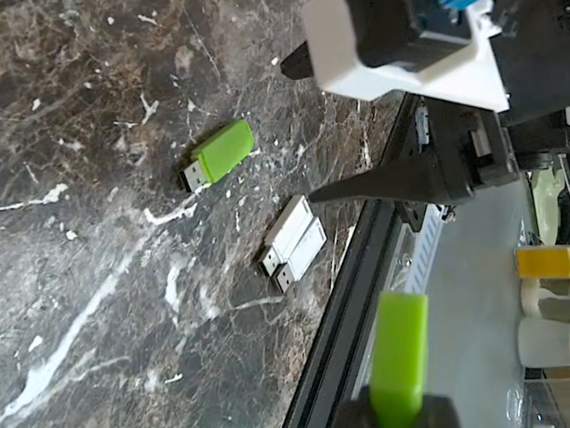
The estimated depth of the point at (x=146, y=58) from the camera is 0.279 m.
The estimated depth of the point at (x=147, y=46) from the camera is 0.278 m.
The estimated depth of the point at (x=545, y=411) from the camera is 0.776 m.
The estimated depth of the point at (x=156, y=388) from the camera is 0.286 m.
